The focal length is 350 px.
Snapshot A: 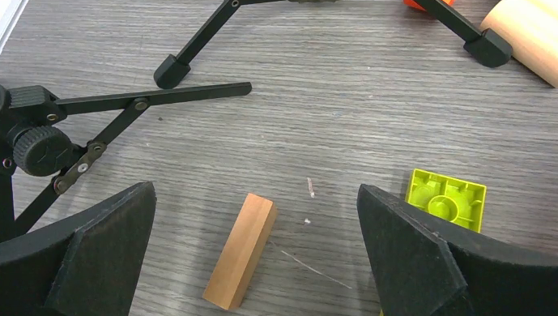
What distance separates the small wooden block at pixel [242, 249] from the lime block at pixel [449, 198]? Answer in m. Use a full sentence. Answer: The Euclidean distance from the small wooden block at pixel [242, 249] to the lime block at pixel [449, 198] measures 0.096 metres.
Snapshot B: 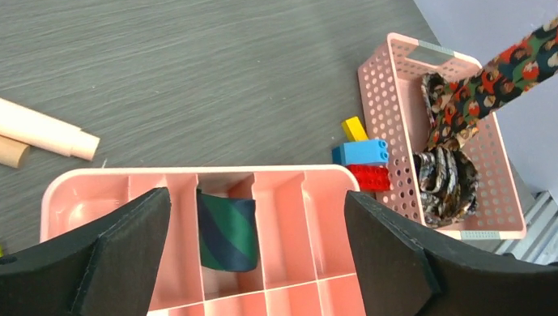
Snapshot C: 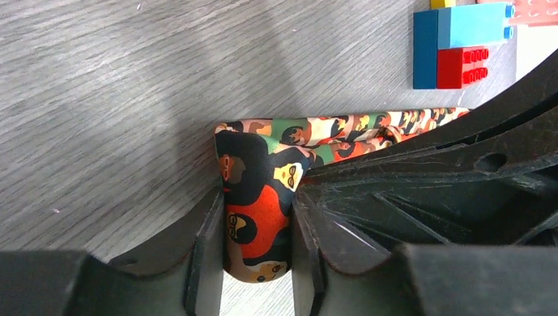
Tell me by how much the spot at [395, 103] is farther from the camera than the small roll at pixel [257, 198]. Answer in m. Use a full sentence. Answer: From the camera, the spot at [395, 103] is more distant than the small roll at pixel [257, 198] by 0.168 metres.
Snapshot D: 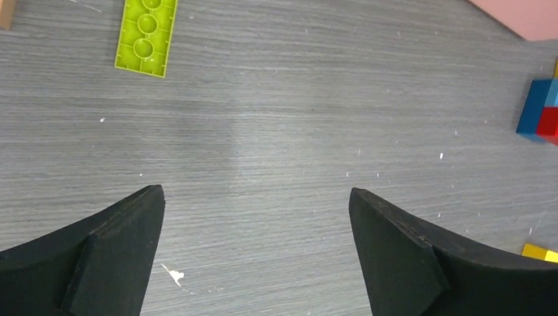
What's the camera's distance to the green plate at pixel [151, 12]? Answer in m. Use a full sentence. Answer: From the look of it, the green plate at pixel [151, 12] is 0.224 metres from the camera.
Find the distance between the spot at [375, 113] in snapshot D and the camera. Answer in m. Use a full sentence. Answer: Looking through the camera, the spot at [375, 113] in snapshot D is about 0.322 metres away.
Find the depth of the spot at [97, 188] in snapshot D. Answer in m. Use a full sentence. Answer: From the look of it, the spot at [97, 188] in snapshot D is 0.233 metres from the camera.
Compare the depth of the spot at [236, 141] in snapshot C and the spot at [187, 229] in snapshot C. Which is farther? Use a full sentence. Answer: Of the spot at [236, 141] in snapshot C and the spot at [187, 229] in snapshot C, the more distant from the viewpoint is the spot at [236, 141] in snapshot C.
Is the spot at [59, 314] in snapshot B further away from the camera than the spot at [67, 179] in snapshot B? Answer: No
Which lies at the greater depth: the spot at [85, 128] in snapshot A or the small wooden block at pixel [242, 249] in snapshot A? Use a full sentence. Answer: As for the spot at [85, 128] in snapshot A and the small wooden block at pixel [242, 249] in snapshot A, the farther away is the spot at [85, 128] in snapshot A.
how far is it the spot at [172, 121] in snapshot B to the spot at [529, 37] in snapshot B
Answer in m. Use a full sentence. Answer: Measured point to point, the spot at [172, 121] in snapshot B and the spot at [529, 37] in snapshot B are 0.425 metres apart.
